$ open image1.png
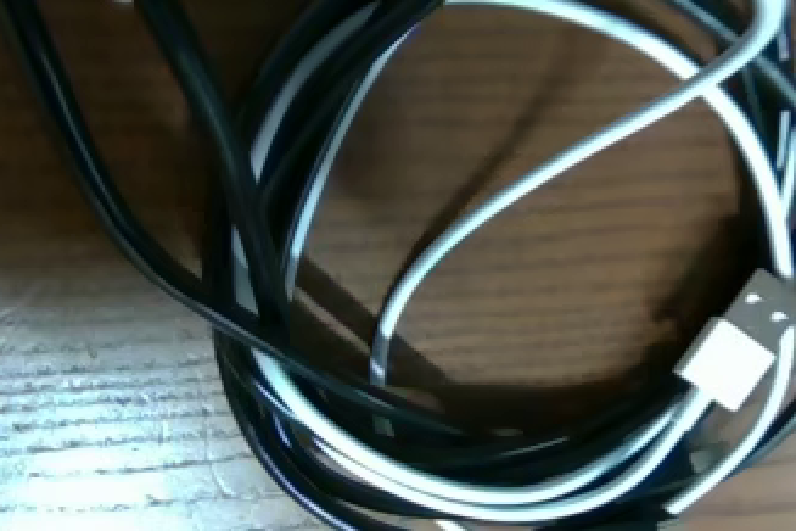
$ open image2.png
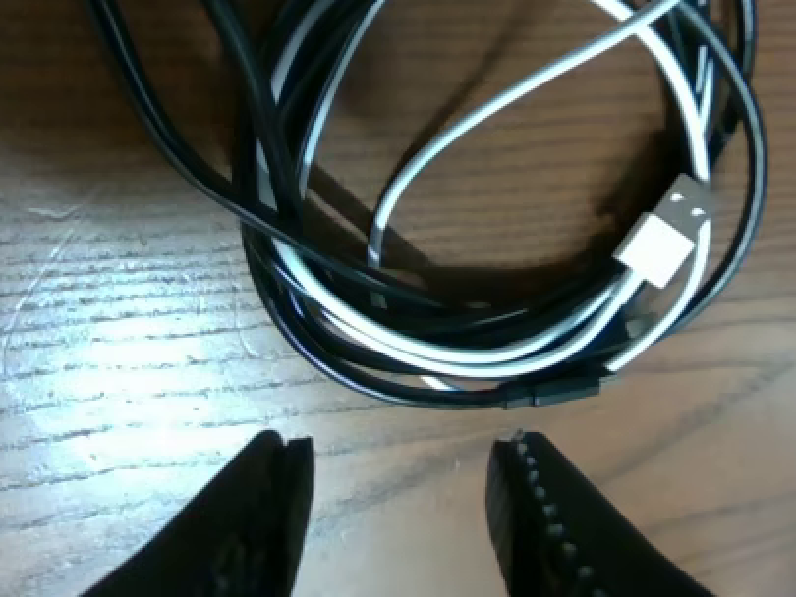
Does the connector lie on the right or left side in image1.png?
right

